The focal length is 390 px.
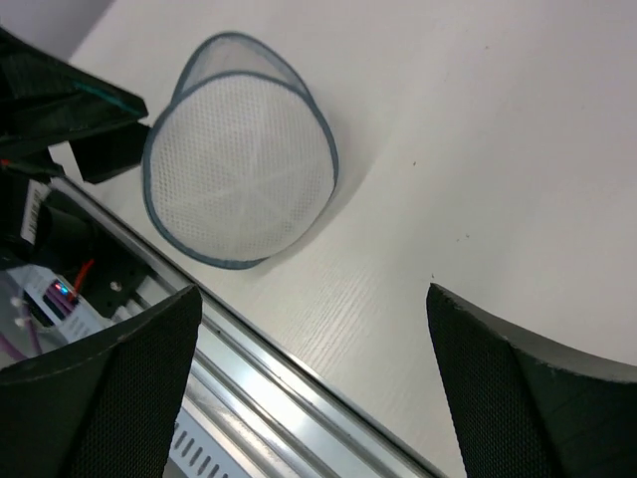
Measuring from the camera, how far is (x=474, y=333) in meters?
0.104

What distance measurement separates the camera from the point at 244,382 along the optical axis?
1.138 ft

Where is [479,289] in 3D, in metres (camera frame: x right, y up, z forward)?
(0.131, -0.040, 0.312)

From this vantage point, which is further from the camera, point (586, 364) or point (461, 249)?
point (461, 249)

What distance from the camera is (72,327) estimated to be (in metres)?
0.421

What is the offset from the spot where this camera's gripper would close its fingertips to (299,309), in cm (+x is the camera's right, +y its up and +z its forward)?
(-1.4, -4.2, 20.4)

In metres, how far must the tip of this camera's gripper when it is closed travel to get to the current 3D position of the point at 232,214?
0.185

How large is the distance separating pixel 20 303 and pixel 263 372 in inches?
12.68

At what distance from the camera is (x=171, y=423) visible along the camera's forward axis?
0.390ft

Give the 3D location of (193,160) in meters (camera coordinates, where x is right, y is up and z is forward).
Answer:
(-0.093, 0.060, 0.295)

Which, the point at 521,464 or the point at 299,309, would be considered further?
the point at 299,309

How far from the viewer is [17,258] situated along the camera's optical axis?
1.149ft

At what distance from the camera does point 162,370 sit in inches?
4.40

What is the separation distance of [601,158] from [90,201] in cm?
53.6

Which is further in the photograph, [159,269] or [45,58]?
[159,269]

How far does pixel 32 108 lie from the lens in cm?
21.9

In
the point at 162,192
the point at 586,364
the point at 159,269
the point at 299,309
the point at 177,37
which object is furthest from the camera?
the point at 177,37

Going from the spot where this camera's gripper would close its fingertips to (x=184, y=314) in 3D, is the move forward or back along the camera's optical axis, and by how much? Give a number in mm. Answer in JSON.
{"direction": "back", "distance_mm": 18}

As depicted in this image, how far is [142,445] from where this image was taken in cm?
9.9

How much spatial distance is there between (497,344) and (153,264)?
0.390 metres

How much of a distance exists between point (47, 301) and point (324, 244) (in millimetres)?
336

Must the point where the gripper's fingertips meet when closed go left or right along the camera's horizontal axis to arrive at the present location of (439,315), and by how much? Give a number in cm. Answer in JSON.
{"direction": "right", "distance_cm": 4.4}

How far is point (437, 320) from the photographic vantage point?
0.447ft

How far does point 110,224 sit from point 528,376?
467 millimetres

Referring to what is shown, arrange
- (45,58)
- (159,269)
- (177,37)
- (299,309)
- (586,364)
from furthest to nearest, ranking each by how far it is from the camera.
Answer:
(177,37) → (159,269) → (299,309) → (45,58) → (586,364)

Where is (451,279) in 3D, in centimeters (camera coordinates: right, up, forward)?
(11.1, -3.2, 32.1)

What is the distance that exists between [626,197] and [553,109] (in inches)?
3.76
